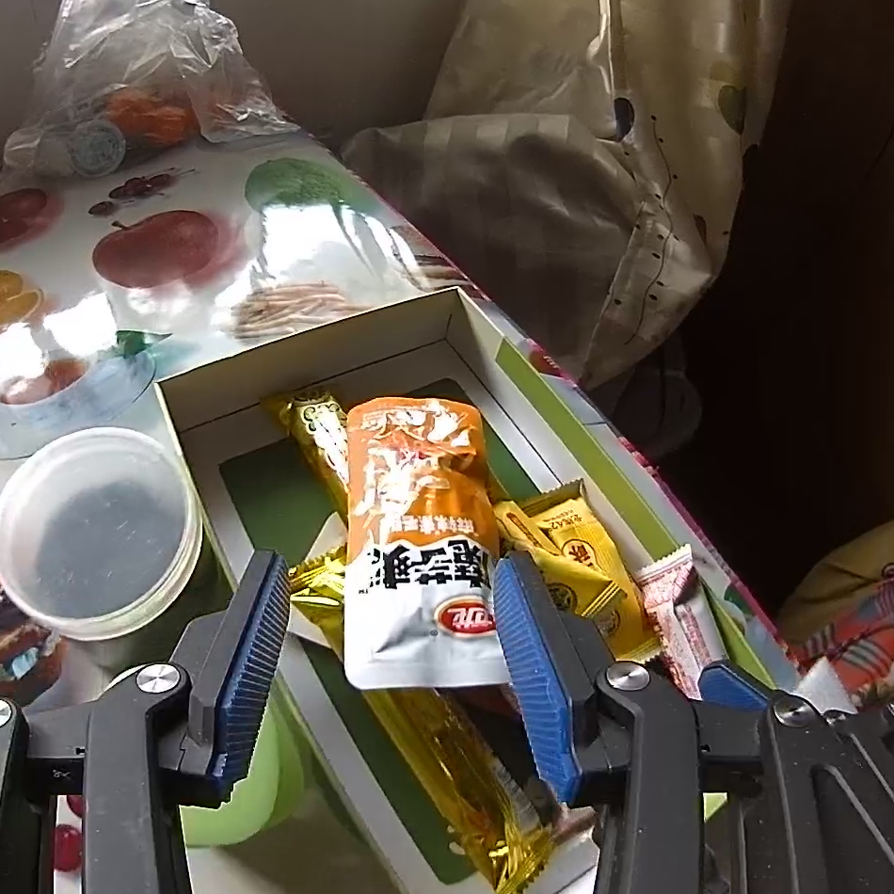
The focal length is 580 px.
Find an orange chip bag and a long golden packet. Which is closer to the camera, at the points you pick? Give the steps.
Orange chip bag: at (424, 542), depth ≈ 17.5 cm
Long golden packet: at (492, 818), depth ≈ 14.7 cm
Comparison: 14.7 < 17.5
Closer: long golden packet
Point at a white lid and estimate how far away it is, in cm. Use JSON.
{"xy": [100, 517], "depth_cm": 15.9}
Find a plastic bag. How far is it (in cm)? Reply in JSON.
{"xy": [136, 71], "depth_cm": 33.3}
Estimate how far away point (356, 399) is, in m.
0.269
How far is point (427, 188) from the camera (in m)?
0.575
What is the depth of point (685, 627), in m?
0.179
